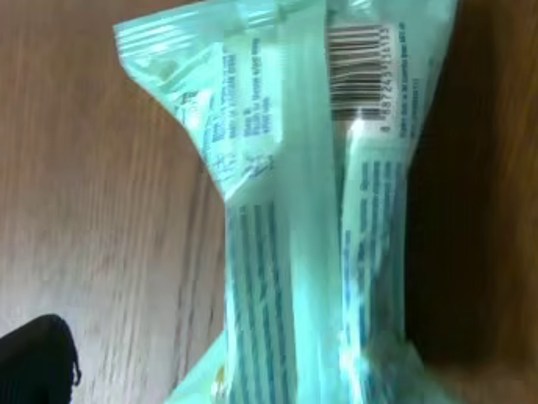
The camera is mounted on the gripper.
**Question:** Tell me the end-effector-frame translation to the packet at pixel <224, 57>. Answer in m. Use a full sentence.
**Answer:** From the current fingertip position, the packet at pixel <224, 57> is reached by moving 0.021 metres left, 0.044 metres up and 0.040 metres forward.

